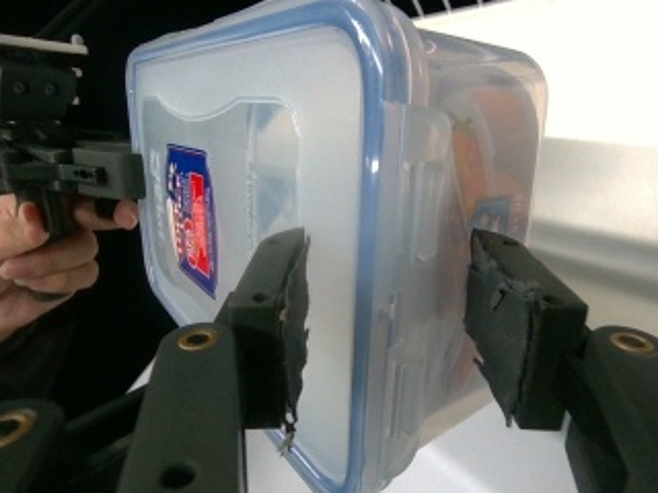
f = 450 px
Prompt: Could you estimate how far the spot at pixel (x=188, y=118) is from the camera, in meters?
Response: 0.188 m

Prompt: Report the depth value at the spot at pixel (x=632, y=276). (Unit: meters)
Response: 0.308 m

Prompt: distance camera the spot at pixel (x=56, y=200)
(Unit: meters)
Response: 0.266 m

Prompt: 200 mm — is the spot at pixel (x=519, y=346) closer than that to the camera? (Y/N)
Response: Y

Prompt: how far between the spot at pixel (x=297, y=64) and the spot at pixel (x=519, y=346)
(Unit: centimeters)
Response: 7.3 cm

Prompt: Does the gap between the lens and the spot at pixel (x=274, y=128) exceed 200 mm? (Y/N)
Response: N

